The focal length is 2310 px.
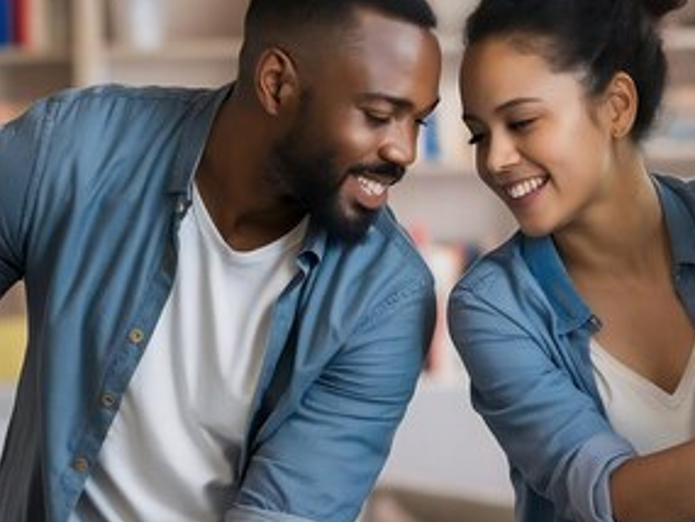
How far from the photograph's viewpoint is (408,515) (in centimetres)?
494

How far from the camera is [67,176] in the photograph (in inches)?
91.7

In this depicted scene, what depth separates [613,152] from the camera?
2193mm

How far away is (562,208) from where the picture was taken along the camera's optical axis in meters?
2.11

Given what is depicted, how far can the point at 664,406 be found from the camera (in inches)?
84.7

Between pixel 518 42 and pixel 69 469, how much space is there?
0.61 meters

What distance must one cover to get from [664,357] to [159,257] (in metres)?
0.51

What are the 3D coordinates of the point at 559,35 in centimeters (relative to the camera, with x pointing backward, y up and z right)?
(-214, 21, 20)

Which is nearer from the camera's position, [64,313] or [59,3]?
[64,313]

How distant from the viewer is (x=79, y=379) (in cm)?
231

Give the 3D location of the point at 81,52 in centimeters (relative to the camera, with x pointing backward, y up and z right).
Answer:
(-625, 56, -71)

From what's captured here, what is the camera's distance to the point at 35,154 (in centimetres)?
233

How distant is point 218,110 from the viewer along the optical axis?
7.74 feet

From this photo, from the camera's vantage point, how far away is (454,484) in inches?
214

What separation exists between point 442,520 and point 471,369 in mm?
2830

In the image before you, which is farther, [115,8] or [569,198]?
[115,8]

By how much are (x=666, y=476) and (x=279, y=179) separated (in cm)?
52

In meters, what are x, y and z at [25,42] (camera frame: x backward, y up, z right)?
(-6.32, 0.59, -0.87)

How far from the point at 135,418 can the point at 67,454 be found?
0.25ft

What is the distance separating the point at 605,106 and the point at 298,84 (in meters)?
0.30
